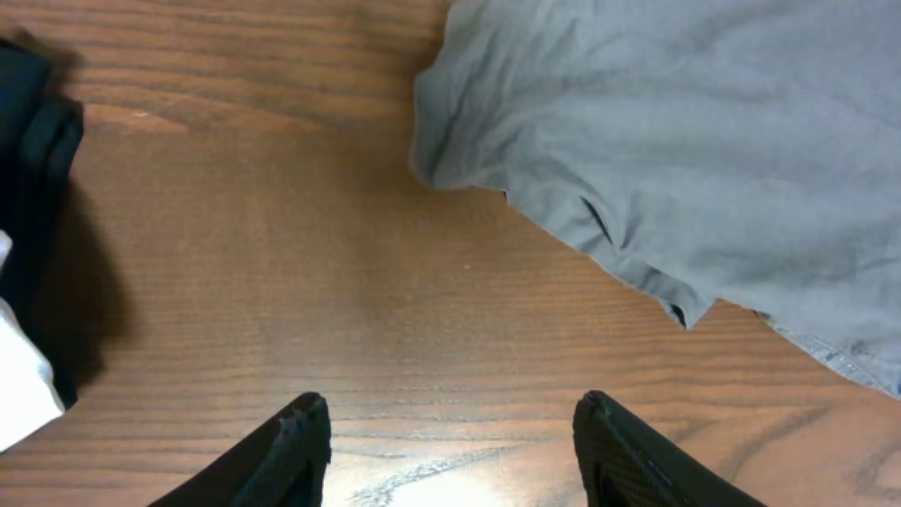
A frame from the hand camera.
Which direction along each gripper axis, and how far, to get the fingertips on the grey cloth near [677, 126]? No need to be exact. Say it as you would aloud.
Thirteen centimetres right, two centimetres up, twenty-one centimetres forward
